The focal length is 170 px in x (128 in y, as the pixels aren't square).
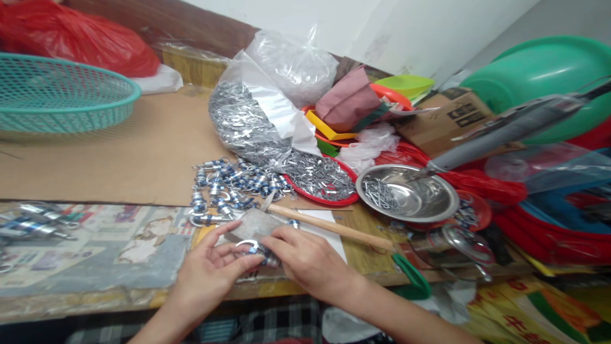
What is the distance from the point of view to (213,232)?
21.2 centimetres

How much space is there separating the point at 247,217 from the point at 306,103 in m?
0.517

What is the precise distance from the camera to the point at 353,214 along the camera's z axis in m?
0.436

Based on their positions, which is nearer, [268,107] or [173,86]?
[268,107]

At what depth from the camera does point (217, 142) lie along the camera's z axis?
1.508ft

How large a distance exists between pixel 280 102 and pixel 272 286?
50.3 cm

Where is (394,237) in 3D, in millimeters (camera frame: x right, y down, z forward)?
(202, 200, 429)

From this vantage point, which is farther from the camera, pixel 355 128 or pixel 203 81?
pixel 203 81

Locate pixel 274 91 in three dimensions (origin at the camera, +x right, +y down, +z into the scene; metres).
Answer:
(-0.083, -0.279, 0.430)

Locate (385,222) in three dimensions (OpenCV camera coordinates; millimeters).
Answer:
(195, 165, 455)

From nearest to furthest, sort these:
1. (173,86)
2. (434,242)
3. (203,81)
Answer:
1. (434,242)
2. (173,86)
3. (203,81)

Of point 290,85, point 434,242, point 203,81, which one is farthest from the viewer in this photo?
point 203,81

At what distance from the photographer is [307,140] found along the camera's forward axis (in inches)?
18.39

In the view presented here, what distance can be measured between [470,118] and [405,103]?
15.0 centimetres

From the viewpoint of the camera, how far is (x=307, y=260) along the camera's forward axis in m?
0.177

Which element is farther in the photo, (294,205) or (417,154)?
(417,154)

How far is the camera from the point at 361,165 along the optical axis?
0.541m

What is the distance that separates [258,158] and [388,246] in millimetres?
349

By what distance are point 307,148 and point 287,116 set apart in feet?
0.411

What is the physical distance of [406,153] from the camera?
56.8cm

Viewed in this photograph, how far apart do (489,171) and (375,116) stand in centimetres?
44.7

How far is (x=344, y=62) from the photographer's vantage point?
24.96 inches

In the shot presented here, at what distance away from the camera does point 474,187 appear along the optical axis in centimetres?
52.3
